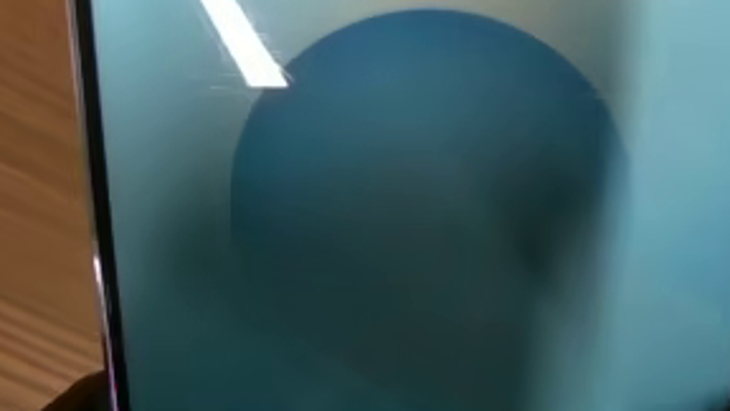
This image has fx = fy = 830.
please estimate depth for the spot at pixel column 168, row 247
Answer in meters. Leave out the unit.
0.088

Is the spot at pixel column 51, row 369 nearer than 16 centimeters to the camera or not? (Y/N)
N

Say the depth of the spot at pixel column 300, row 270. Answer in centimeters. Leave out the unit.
8.9

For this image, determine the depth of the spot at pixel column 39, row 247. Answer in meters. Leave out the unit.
0.266

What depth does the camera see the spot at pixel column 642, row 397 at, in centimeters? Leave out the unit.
9.0

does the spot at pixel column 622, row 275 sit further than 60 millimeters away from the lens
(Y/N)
Y

